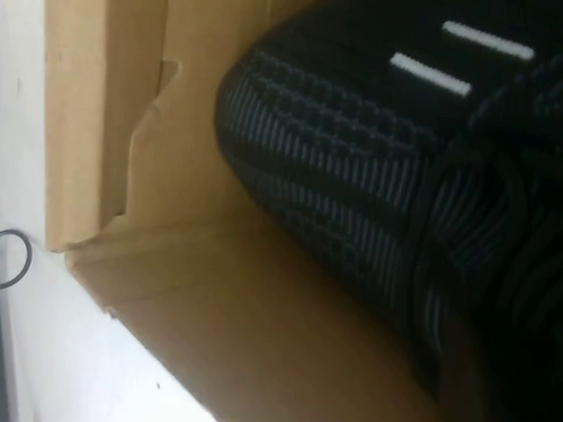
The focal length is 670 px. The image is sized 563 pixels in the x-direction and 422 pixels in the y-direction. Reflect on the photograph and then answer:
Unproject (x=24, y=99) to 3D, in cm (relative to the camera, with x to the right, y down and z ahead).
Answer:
(-21.4, -9.3, 55.8)

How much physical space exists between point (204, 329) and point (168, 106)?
74mm

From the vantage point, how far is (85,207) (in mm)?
212

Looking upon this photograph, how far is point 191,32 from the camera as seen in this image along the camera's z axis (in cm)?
21.4

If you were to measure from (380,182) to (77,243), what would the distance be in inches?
4.04

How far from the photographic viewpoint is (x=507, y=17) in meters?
0.157

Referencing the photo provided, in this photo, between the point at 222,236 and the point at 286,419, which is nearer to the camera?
the point at 286,419

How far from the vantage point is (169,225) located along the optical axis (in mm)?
233

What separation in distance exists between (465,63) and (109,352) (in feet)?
1.373

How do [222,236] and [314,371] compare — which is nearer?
[314,371]

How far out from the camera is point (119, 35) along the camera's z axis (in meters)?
0.198

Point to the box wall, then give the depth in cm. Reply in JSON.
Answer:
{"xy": [233, 315], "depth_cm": 20.0}

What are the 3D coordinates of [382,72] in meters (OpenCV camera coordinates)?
(0.025, -0.035, 0.175)

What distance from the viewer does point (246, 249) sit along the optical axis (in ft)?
0.774

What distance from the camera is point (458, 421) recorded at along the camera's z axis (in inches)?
4.62

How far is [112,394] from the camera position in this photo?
52.2cm

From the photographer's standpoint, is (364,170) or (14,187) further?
(14,187)

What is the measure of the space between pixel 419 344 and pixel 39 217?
469 mm

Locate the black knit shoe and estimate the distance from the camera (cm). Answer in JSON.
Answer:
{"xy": [367, 135], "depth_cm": 17.3}
